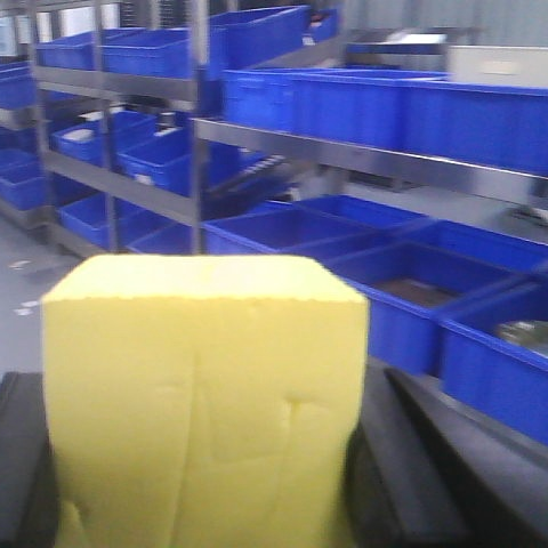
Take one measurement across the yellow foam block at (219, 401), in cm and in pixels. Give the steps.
Real size ~ 5.0 cm
Edge pixels: (46, 401), (360, 401)
Size in pixels = 360 - 46 = 314 px
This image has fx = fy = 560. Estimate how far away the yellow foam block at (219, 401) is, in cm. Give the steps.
Depth = focal length * real size / size in pixels = 560 * 5.0 / 314 = 8.9 cm
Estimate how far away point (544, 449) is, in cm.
106.9
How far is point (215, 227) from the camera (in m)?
1.745
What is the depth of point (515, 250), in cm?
154.5
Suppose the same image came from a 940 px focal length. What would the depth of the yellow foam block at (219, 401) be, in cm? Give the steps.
Depth = focal length * real size / size in pixels = 940 * 5.0 / 314 = 15.0 cm
